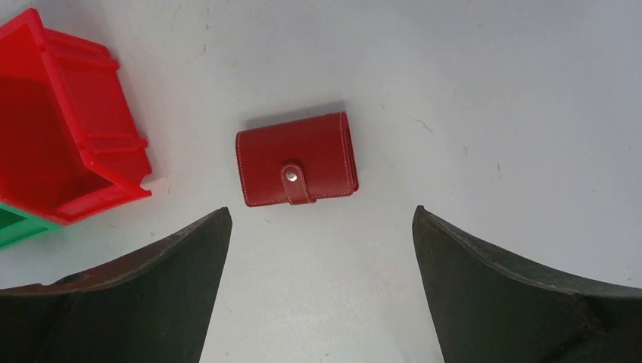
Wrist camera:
| L/R of the red bin at pixel (72, 66) w.r.t. gripper | Left |
| the red bin at pixel (72, 66) forward offset from the fingertips along the approach axis | 18.6 centimetres |
